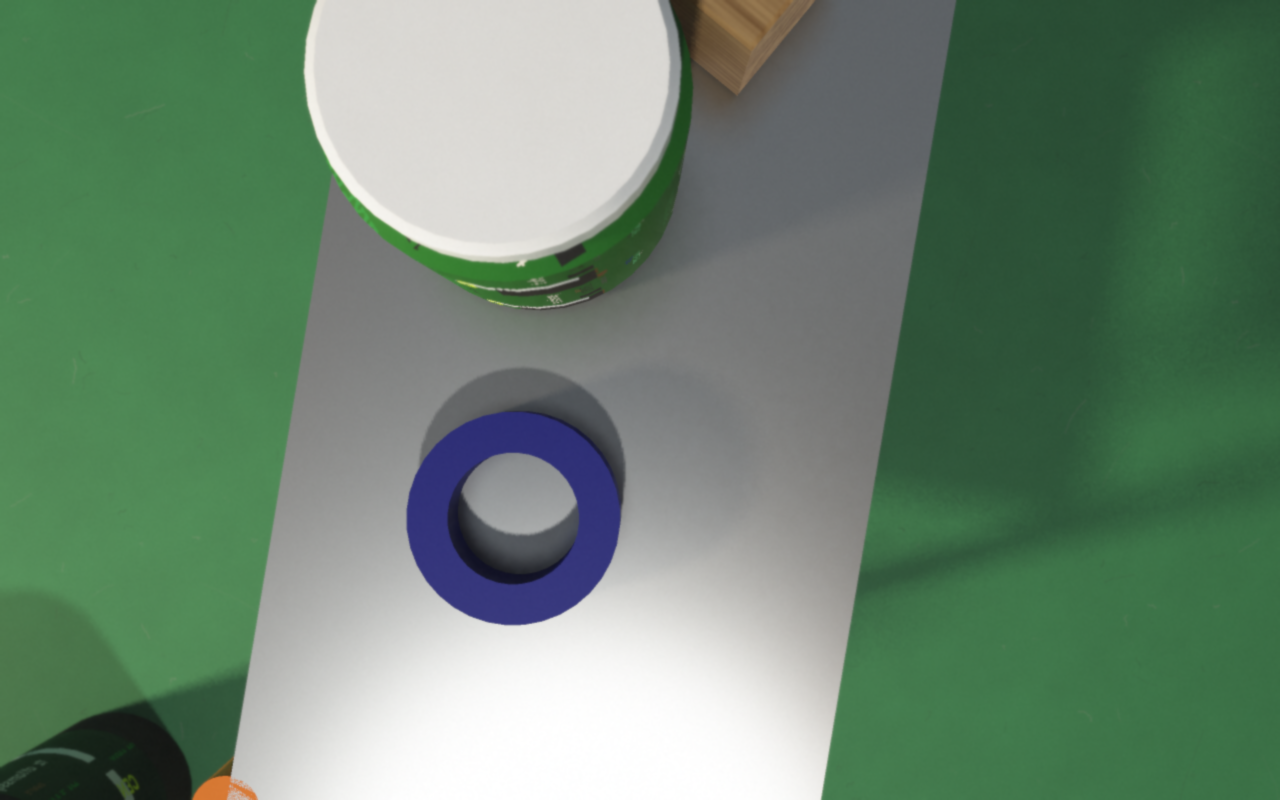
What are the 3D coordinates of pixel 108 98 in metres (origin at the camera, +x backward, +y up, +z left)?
(-0.770, 0.173, 0.304)

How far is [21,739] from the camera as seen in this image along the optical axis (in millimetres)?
772

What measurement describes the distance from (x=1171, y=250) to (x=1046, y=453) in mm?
136

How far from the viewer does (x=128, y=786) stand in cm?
69.4

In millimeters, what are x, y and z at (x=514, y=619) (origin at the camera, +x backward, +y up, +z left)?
(-327, -53, 30)

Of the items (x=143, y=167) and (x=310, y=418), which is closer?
(x=310, y=418)

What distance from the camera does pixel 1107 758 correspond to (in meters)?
0.77

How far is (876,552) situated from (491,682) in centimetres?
46.0

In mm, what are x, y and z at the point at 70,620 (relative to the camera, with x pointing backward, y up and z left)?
(-771, -126, 326)

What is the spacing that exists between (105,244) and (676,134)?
608 millimetres

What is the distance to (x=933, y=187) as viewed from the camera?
2.528ft

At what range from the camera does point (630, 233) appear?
0.25 m

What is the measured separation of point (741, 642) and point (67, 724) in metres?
0.57

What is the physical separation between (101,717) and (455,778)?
0.49 meters

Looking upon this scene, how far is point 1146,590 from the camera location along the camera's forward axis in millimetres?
771

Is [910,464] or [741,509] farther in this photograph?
[910,464]

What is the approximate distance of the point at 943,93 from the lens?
770 mm

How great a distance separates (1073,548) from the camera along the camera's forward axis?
2.531 feet

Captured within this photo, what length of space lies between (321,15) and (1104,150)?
63.1cm

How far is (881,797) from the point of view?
0.77m

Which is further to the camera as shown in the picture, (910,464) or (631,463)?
(910,464)
